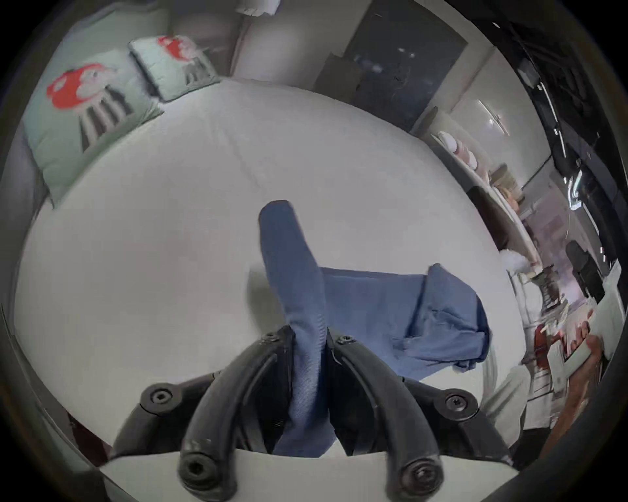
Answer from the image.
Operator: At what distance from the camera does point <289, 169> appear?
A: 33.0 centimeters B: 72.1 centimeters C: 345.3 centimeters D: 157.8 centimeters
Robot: A
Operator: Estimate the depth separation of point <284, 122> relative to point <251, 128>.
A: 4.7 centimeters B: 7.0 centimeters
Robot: B
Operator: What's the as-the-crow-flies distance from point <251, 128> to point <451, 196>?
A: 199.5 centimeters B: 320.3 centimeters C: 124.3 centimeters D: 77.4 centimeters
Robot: D
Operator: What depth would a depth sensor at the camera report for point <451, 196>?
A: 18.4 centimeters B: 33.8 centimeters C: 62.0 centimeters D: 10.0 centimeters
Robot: C
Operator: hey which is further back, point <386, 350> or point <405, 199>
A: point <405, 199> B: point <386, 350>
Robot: A
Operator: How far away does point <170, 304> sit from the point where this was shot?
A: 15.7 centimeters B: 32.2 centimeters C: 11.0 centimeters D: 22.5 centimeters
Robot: A
